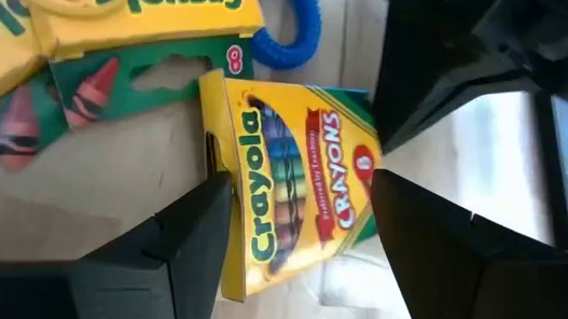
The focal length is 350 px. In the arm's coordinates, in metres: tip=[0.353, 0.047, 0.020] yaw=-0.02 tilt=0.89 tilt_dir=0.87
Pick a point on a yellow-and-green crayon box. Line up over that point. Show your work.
Yellow-and-green crayon box: pixel (295, 181)
Spot straight below the gripper: (278, 196)
Error right in the picture ≈ 0.008 m
Error up in the picture ≈ 0.005 m
Picture right, in the arm's axes = (cos(yaw), sin(yaw)) = (cos(-0.02), sin(-0.02)) = (1.000, -0.020)
Picture up, in the arm's axes = (-sin(yaw), cos(yaw)) = (0.020, 1.000)
Move = error right · picture right + error up · picture up = 0.008 · (1.000, -0.020) + 0.005 · (0.020, 1.000) = (0.008, 0.005) m
New position = tip + move = (0.353, 0.047) + (0.008, 0.005) = (0.361, 0.052) m
Distance to move = √(0.008² + 0.005²) = 0.009 m
Lined up before the move (within 0.02 m)? 0.009 < 0.02, so yes
